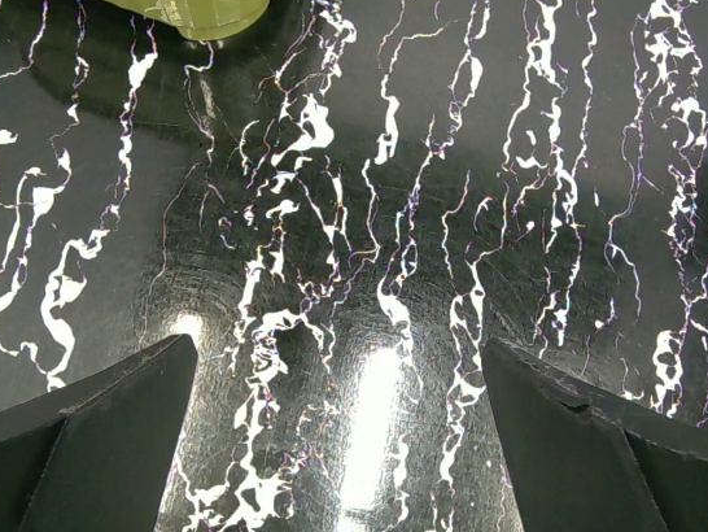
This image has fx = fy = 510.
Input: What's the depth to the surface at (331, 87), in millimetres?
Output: 369
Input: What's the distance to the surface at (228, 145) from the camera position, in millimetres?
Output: 351
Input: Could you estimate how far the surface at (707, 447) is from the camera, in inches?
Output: 2.9
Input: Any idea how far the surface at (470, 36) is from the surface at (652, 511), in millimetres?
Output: 386
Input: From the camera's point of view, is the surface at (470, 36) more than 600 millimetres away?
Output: no
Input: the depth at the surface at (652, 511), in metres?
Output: 0.070
